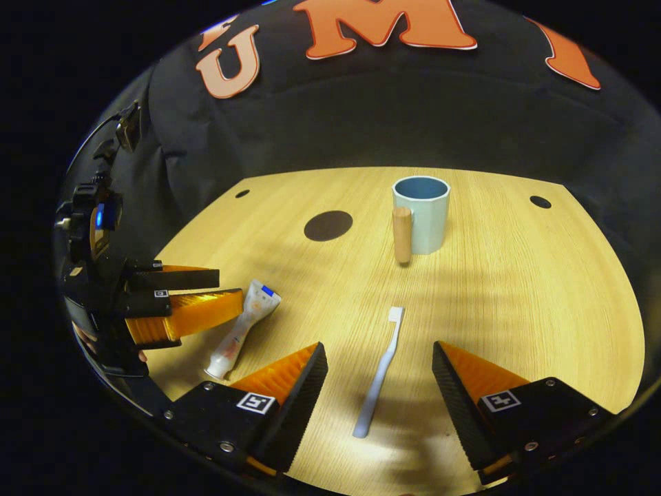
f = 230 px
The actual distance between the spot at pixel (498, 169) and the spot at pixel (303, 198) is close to 52.6 centimetres.
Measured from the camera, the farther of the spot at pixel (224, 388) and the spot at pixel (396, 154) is the spot at pixel (396, 154).
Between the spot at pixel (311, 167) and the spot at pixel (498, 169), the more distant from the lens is the spot at pixel (311, 167).
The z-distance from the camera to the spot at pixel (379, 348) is 20.2 centimetres.
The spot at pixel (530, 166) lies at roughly 36.6 centimetres from the camera.
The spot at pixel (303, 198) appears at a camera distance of 51.6 centimetres.
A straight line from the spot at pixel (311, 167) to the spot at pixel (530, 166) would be 66.9 centimetres long.
